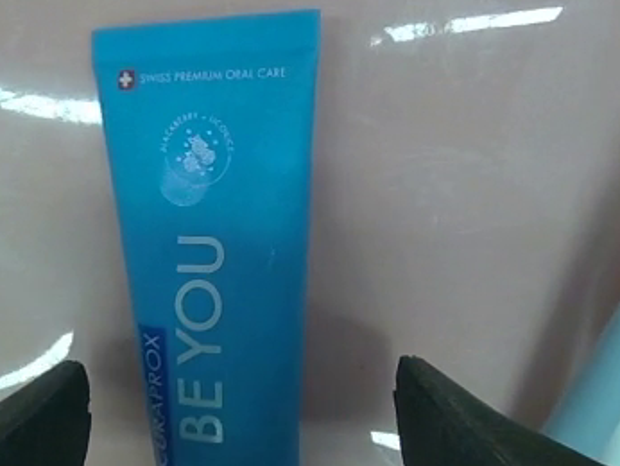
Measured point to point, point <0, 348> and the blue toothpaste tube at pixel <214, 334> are 57 millimeters apart.
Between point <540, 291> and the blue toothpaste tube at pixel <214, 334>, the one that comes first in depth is the blue toothpaste tube at pixel <214, 334>.
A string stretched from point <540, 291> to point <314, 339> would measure 51 millimeters.
